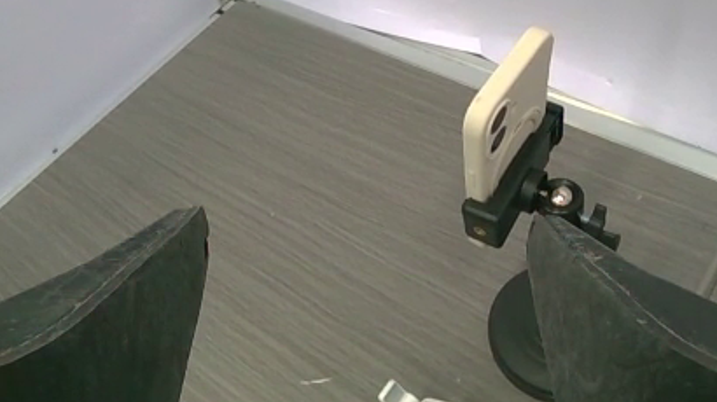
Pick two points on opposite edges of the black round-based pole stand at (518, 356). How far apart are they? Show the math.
Real size ≈ 8.3 cm
Opposite edges: (504, 286), (526, 394)
Size in pixels = √((526 − 504)² + (394 − 286)²) = 110 px
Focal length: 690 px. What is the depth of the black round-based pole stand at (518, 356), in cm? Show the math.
Depth = focal length × real size / size in pixels = 690 × 8.3 / 110 = 52.1 cm
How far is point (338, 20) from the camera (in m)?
0.85
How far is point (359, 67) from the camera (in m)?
0.76
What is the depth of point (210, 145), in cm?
72.8
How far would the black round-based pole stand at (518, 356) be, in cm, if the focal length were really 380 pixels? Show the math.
Depth = focal length × real size / size in pixels = 380 × 8.3 / 110 = 28.7 cm
